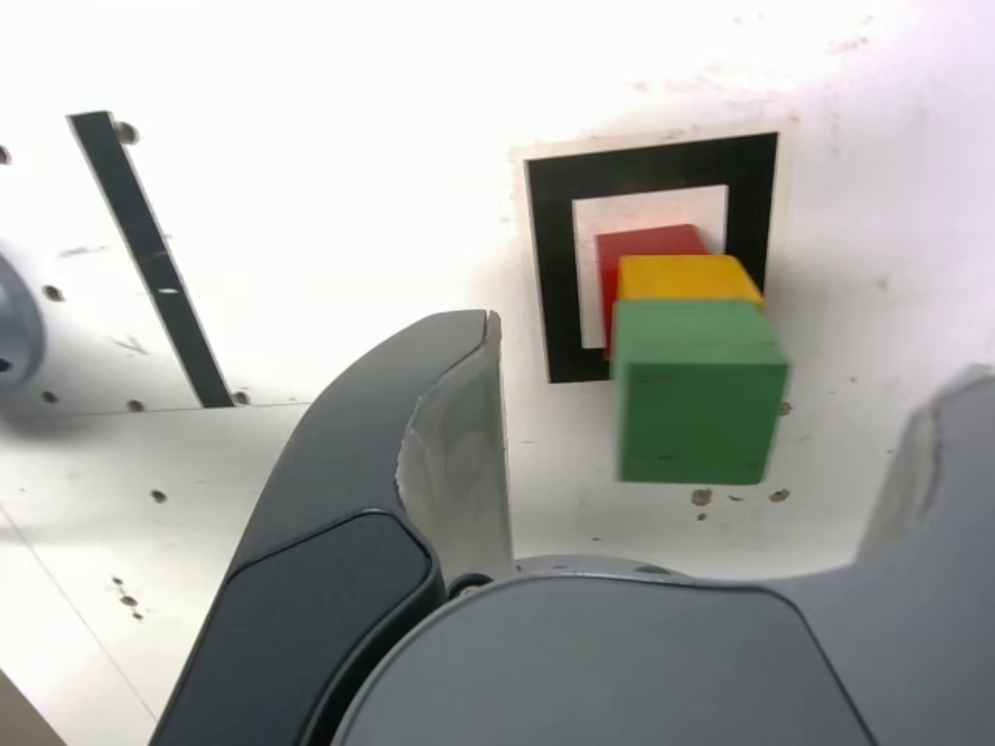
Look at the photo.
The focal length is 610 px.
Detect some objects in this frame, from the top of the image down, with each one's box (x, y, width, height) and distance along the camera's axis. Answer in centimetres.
red cube: [595, 224, 112, 135], 24.7 cm
yellow cube: [617, 255, 146, 53], 20.8 cm

